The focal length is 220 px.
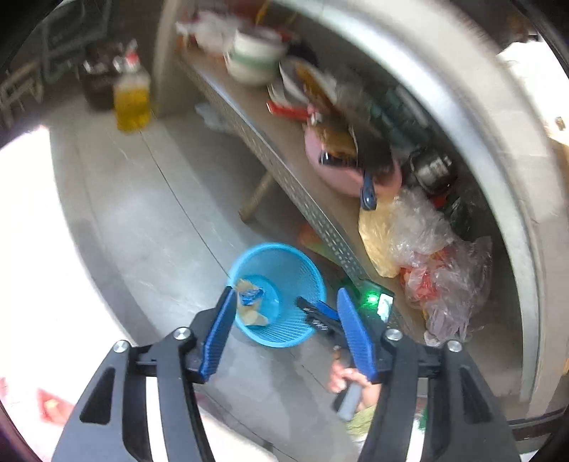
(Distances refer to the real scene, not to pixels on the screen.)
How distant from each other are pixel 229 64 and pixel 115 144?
0.579 m

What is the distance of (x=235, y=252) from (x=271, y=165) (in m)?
0.352

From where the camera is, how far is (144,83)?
555mm

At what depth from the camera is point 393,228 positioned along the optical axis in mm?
436

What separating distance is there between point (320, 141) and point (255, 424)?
2.697 ft

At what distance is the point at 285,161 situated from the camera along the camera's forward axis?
0.463 metres

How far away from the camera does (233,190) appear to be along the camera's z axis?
2.639ft

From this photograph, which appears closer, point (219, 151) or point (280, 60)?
point (280, 60)

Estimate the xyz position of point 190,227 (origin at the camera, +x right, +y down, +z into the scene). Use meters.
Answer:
(-0.318, -0.039, 0.687)

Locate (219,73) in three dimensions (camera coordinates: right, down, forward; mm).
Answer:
(-195, -494, 493)

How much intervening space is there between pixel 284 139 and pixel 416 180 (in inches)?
16.63

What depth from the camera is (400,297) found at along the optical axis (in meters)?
0.465

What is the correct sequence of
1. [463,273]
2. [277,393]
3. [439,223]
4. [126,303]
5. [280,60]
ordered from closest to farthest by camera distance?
1. [463,273]
2. [439,223]
3. [280,60]
4. [126,303]
5. [277,393]

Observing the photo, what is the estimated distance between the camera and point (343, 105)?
48.8cm

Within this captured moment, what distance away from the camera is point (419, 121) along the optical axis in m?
0.462

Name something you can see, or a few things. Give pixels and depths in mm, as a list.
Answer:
- basket (313, 270): 569 mm
- pink tub (341, 174): 426 mm
- wrapper (251, 294): 648 mm
- paper (249, 316): 628 mm

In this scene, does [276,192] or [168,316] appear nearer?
[168,316]

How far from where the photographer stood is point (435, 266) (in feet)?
1.294
